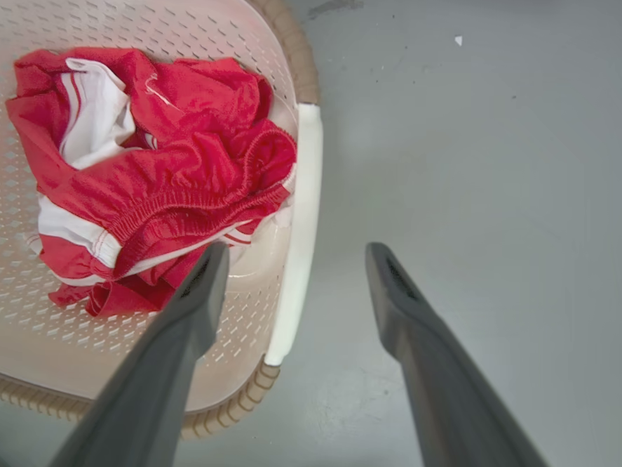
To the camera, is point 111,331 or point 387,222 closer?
point 111,331

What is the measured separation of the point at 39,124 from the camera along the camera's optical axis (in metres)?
0.282

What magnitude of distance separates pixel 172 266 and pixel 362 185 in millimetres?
180

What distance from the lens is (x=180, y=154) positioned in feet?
0.865

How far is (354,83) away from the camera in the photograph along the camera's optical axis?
0.953ft

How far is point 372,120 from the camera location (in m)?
0.295

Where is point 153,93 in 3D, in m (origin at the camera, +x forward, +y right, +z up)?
(0.270, -0.127, 0.113)

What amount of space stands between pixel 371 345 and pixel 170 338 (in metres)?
0.279

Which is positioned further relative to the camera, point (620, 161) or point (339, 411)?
point (339, 411)

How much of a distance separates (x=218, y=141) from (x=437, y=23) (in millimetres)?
198

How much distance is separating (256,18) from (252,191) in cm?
13.7

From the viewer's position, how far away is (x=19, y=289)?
0.273 m

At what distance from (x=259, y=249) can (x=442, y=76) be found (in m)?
0.209

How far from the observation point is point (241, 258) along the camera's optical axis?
0.306 meters

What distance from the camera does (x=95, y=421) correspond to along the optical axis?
59mm

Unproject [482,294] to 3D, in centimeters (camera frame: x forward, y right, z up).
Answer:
(31.2, 15.0, -5.4)

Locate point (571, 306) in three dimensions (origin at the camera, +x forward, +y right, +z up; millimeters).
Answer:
(306, 224, -63)

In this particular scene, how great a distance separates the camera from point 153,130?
10.79 inches

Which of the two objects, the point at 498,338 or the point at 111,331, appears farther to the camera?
the point at 498,338

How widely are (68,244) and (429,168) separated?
292 millimetres

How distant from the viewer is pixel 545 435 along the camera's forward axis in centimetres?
33.0
